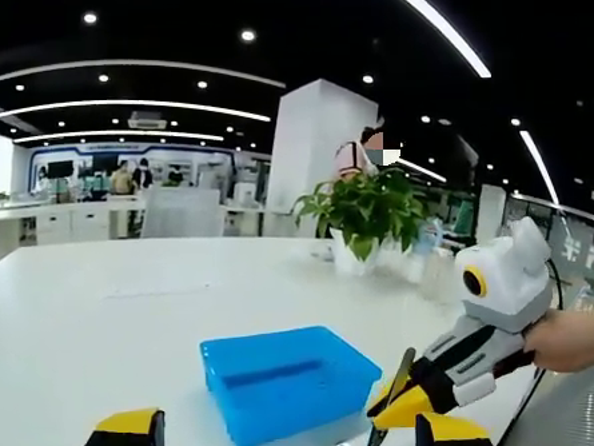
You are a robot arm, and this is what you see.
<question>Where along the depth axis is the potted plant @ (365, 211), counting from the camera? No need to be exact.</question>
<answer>72 centimetres</answer>
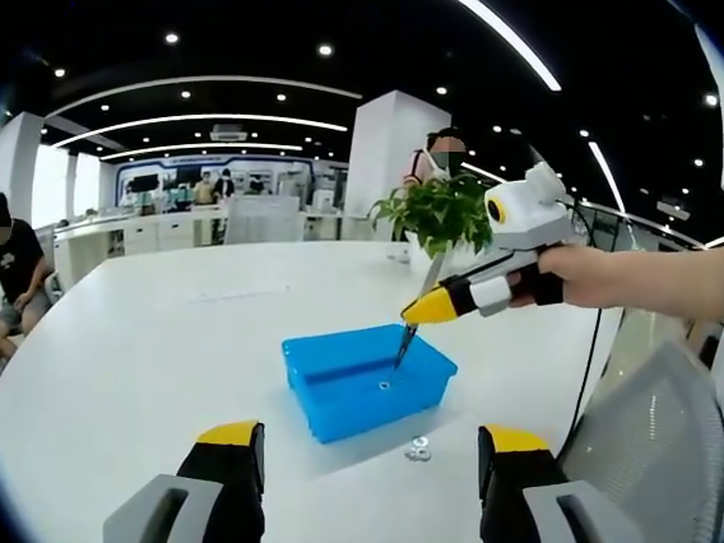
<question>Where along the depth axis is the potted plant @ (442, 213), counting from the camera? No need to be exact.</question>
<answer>69 centimetres</answer>
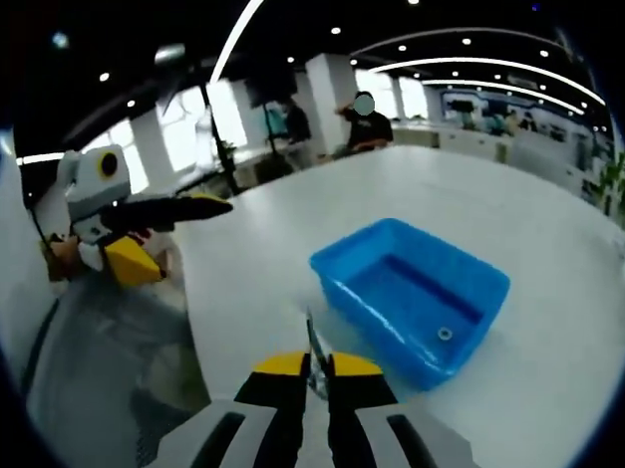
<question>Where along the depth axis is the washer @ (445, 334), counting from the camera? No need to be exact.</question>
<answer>15 centimetres</answer>
